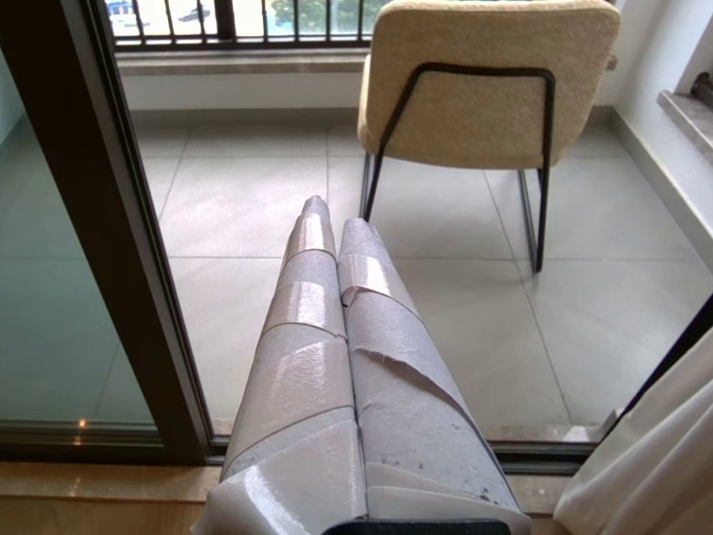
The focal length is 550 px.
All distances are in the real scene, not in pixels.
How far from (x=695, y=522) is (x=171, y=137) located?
2.120 meters

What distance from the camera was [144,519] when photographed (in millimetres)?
1129

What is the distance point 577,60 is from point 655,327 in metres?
0.792

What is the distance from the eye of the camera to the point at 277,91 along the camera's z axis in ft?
7.503

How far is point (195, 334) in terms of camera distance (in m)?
1.529

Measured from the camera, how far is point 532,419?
1.379m

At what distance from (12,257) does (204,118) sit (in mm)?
1702

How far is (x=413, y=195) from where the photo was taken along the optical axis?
2.003m

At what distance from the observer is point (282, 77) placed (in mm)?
2250

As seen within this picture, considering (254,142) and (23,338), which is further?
(254,142)

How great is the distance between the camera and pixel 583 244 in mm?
1855

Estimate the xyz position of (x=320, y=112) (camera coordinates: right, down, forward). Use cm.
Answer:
(-16.4, -66.5, 237.2)

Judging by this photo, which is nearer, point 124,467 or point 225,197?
point 124,467

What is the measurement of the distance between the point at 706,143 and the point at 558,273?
540 mm

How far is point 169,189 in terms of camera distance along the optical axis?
6.558 feet

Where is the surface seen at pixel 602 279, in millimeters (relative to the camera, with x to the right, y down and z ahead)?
(733, 38, 1741)

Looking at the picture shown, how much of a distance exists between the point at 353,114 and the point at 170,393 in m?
1.702

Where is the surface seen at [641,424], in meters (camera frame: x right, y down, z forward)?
(0.455, 0.254, 0.926)

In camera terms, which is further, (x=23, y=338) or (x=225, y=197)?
(x=225, y=197)

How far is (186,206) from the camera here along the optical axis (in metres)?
1.939

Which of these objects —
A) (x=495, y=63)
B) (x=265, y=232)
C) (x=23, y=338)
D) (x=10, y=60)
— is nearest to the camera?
(x=10, y=60)

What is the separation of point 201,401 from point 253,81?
1.539 metres

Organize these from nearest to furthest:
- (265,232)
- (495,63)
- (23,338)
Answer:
(23,338), (495,63), (265,232)
